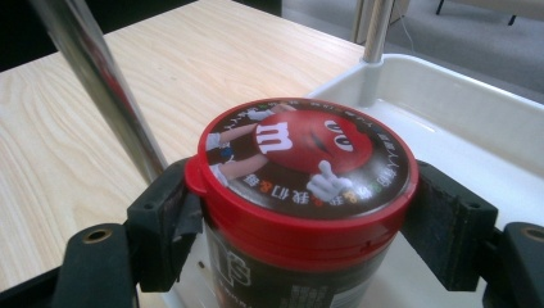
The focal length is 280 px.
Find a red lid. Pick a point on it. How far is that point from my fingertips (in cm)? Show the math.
Where the fingertips would meet: at (293, 170), depth ≈ 11.2 cm
Red lid: at (300, 171), depth ≈ 7.0 cm
Ahead = object depth - fingertip depth = 7.0 - 11.2 = -4.2 cm
Right of the fingertips ≈ -0.1 cm
Down from the fingertips ≈ -0.2 cm
Straight-line distance = sqrt(ahead^2 + right^2 + down^2) = sqrt((-4.2)^2 + (-0.1)^2 + (-0.2)^2) = 4.2 cm
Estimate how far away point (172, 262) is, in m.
0.071
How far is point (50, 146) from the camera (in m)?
0.261
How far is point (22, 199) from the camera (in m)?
0.222
